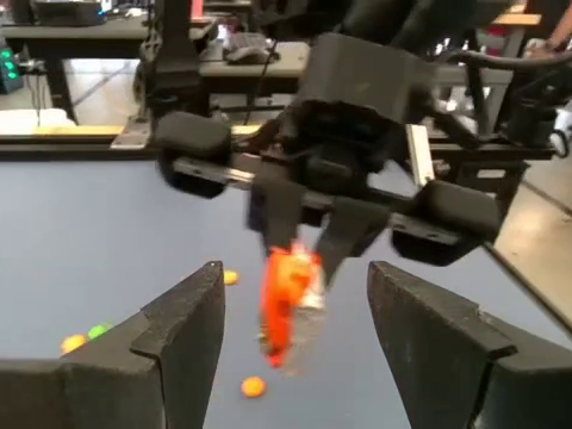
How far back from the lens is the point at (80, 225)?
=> 41.0 centimeters, roughly.
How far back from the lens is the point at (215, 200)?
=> 47.7 centimeters, roughly.
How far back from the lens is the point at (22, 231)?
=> 39.4 centimeters, roughly.
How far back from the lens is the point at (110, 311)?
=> 30.4 centimeters, roughly.
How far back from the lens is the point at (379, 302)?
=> 9.9 centimeters, roughly.
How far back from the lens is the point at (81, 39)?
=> 87.4 centimeters, roughly.
